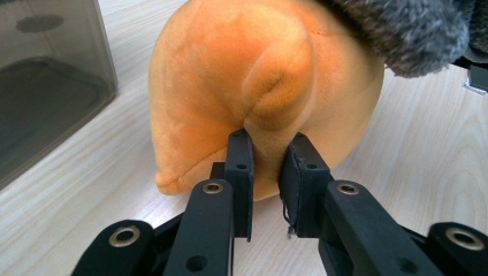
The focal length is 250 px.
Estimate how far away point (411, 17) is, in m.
0.099
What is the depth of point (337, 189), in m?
0.071
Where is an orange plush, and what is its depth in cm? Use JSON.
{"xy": [268, 68], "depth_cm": 8.7}
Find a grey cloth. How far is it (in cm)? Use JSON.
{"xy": [422, 32], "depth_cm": 10.1}
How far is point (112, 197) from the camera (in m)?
0.160
